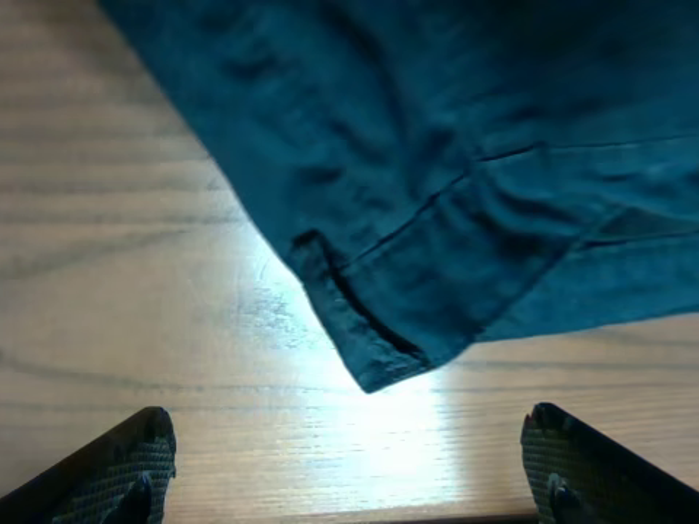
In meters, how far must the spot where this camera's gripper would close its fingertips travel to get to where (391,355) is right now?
0.04

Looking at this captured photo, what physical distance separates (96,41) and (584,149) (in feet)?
0.39

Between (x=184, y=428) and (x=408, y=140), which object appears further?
(x=184, y=428)

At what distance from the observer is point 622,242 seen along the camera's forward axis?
0.466 ft

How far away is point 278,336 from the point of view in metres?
0.17

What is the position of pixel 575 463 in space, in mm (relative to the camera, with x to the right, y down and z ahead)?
(36, 32, 75)

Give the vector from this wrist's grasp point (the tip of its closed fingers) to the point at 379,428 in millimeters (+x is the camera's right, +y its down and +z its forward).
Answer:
(14, 38, 109)

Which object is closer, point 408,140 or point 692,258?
point 408,140

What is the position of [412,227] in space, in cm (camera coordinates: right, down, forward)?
(1.7, -0.9, 12.5)

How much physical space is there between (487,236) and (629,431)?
0.489 feet

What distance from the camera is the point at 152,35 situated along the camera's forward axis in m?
0.10

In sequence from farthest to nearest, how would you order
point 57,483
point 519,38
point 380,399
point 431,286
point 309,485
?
point 309,485
point 380,399
point 431,286
point 519,38
point 57,483

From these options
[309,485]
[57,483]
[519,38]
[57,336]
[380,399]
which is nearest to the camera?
[57,483]

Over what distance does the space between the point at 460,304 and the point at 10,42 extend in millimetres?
129

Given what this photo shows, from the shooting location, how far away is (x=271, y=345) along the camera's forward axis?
170mm

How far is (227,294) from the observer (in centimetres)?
15.5

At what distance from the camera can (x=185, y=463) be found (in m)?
0.21

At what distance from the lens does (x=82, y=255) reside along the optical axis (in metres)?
0.14

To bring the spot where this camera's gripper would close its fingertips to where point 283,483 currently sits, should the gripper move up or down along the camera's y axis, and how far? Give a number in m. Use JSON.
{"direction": "down", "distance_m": 0.074}

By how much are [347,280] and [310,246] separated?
0.044ft

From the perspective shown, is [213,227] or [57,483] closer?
[57,483]

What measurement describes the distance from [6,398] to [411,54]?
19.2 cm

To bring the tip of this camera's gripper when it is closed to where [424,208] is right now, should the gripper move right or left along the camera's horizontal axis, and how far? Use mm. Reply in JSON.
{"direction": "right", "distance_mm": 20}

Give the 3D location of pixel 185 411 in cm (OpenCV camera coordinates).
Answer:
(-6.6, 6.0, 19.1)

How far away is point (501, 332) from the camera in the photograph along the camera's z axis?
0.542ft

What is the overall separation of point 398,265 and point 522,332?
6.5 cm

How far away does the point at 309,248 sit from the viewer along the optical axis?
126mm
